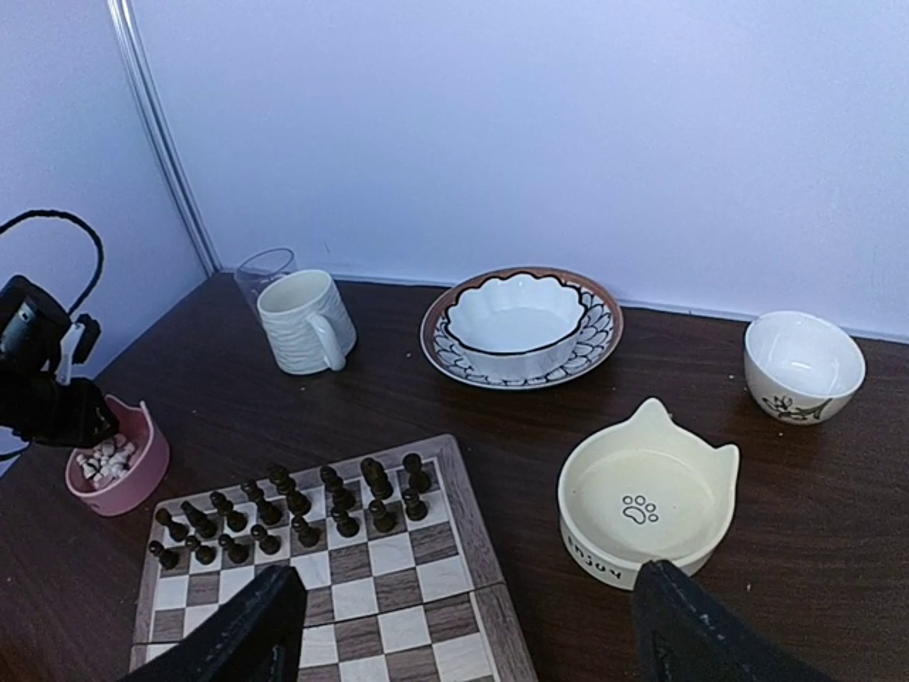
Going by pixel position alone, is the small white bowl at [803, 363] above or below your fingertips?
Above.
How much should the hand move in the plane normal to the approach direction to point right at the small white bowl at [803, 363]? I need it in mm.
Right: 322 mm, then down: 88 mm.
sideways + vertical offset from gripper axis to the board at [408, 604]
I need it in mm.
Left: 37 mm, then down: 184 mm.
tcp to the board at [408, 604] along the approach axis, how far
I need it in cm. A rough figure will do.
Approximately 12 cm.
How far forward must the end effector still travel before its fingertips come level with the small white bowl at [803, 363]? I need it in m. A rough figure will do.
Approximately 0.28 m.
